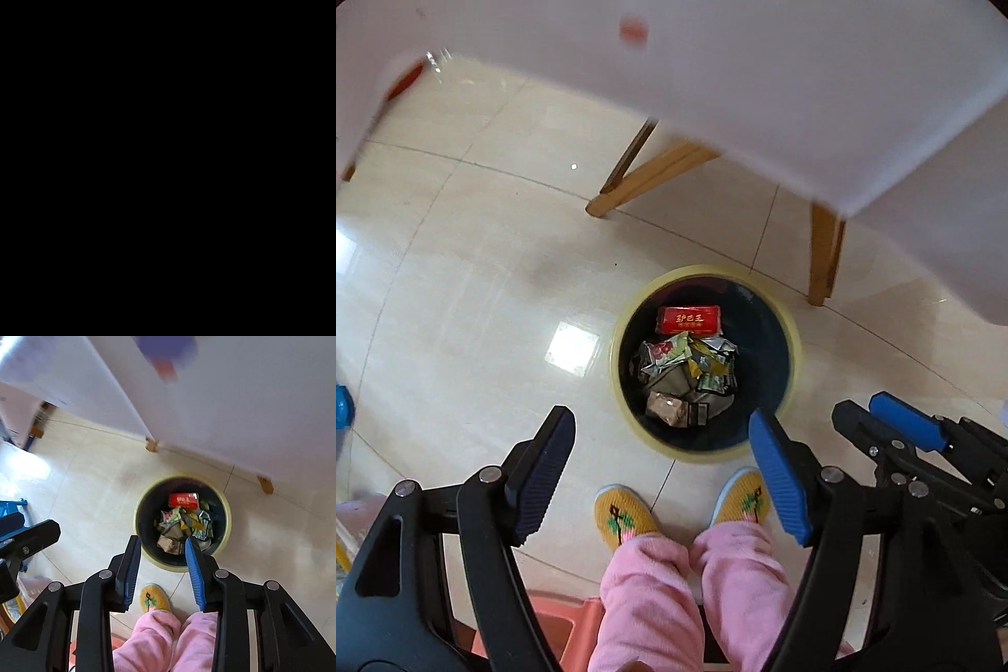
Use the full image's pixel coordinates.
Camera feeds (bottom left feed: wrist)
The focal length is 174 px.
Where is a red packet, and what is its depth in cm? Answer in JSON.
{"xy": [183, 500], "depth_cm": 51.0}
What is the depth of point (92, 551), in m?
0.745
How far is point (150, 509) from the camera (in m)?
0.509
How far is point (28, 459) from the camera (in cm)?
106.4
